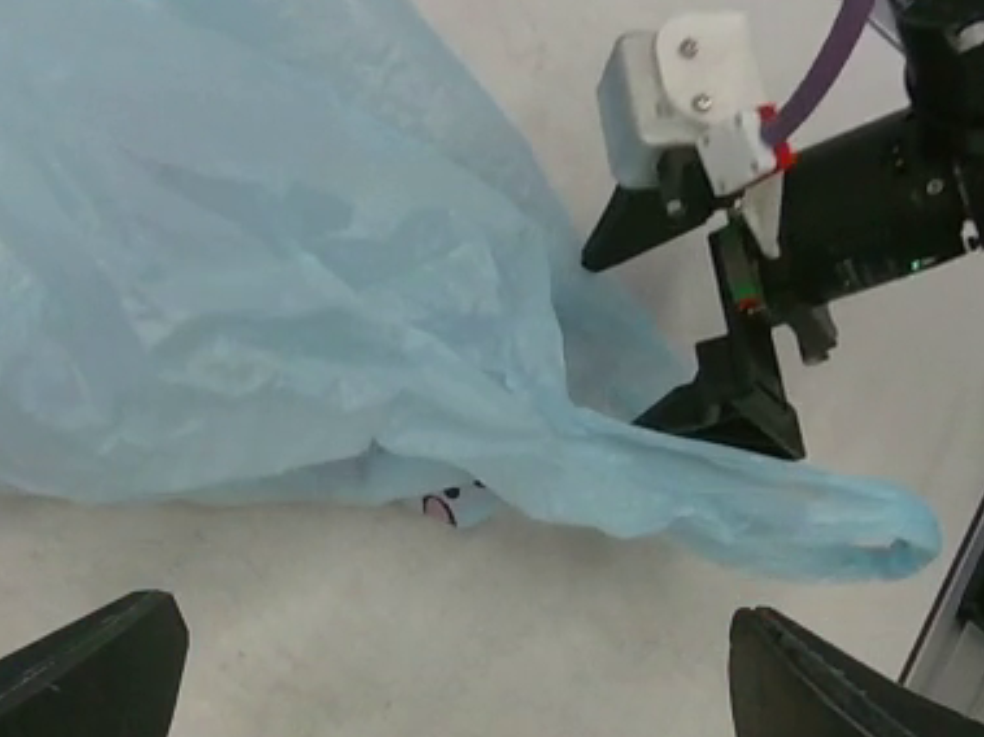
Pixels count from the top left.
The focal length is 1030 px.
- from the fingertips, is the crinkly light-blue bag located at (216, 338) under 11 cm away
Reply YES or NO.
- NO
